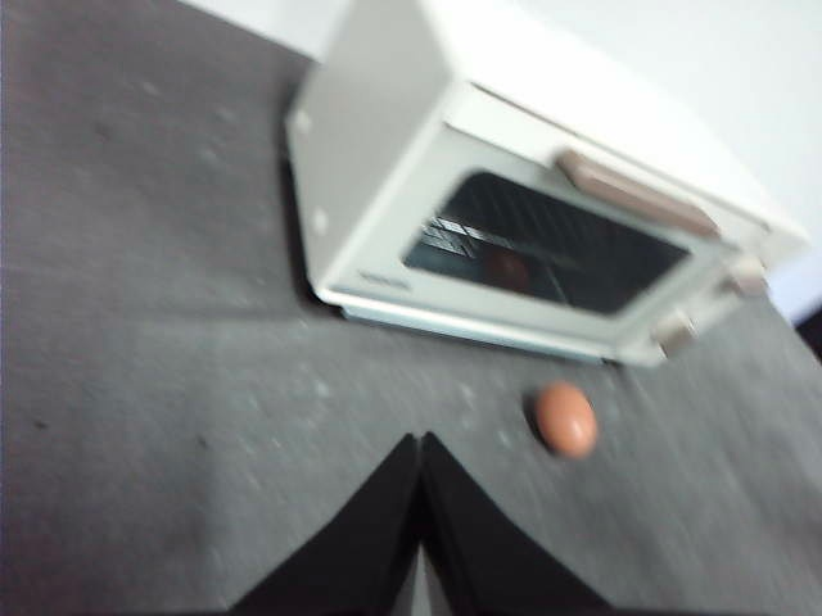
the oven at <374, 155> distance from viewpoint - 34.2 centimeters.
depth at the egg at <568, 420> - 44.3 centimeters.
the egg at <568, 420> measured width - 4.5 centimeters.
